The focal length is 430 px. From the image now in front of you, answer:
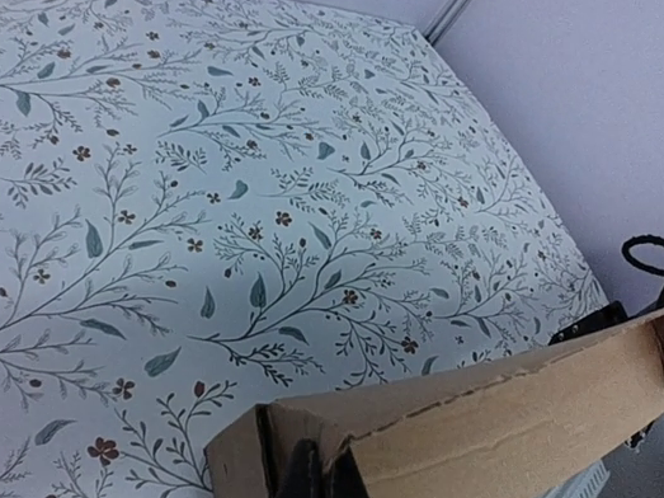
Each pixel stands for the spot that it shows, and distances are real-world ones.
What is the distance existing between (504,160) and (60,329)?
69.9cm

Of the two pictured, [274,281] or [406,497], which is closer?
[406,497]

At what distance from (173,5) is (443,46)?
626 mm

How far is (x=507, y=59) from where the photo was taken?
780 millimetres

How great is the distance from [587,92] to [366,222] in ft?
1.793

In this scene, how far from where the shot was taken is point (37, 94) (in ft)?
1.106

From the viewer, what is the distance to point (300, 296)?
371mm

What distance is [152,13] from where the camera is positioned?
47.8 centimetres

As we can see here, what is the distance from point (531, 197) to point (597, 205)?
0.149 metres

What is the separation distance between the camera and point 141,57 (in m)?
0.427

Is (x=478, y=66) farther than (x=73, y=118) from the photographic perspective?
Yes

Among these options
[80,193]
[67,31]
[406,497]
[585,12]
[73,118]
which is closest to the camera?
[406,497]

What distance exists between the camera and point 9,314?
0.243 m

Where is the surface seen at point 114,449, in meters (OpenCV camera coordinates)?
(-0.141, 0.132, 0.239)

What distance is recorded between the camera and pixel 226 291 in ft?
1.115

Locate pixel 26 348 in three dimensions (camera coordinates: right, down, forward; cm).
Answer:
(-20.8, 7.0, 24.0)

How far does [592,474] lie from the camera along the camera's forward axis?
424 mm

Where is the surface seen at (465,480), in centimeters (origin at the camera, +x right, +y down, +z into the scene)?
(4.8, 8.3, 13.6)

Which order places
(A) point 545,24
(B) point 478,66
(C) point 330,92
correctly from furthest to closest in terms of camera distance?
(B) point 478,66 → (A) point 545,24 → (C) point 330,92

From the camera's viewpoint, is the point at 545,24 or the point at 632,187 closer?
the point at 632,187

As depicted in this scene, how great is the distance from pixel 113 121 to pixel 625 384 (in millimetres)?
451

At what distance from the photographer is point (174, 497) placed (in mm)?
241

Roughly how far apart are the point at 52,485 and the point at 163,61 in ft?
1.421
